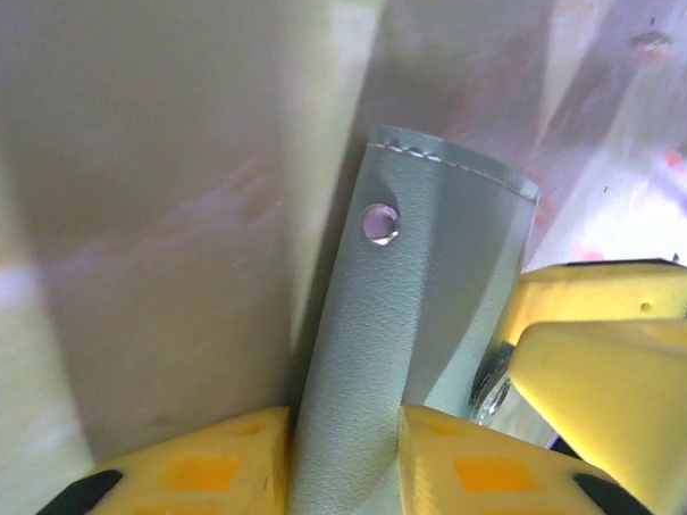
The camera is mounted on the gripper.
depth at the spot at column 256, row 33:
2.4 inches
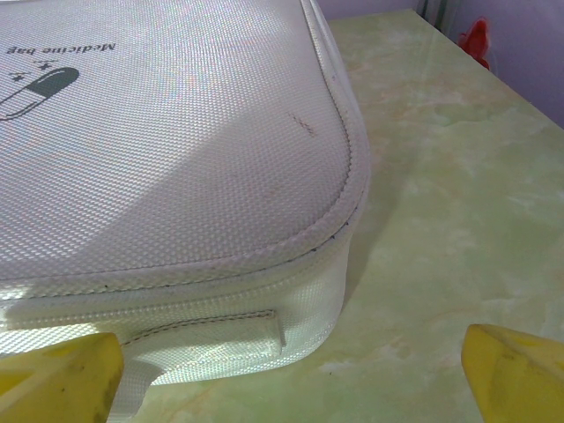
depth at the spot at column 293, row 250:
3.2 inches
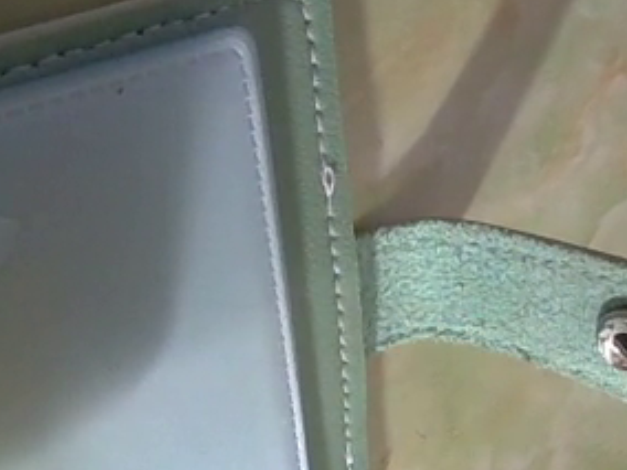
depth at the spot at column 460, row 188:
5.6 inches
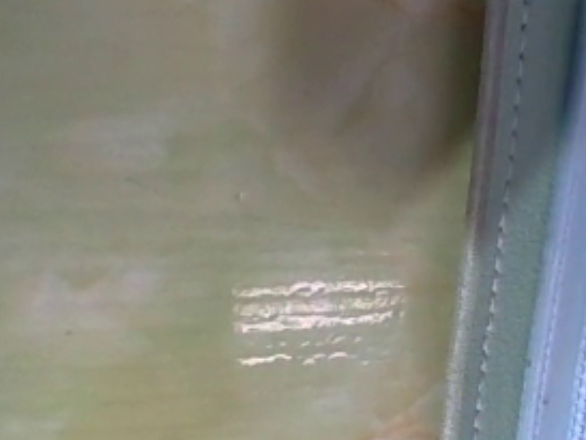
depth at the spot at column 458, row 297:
4.4 inches
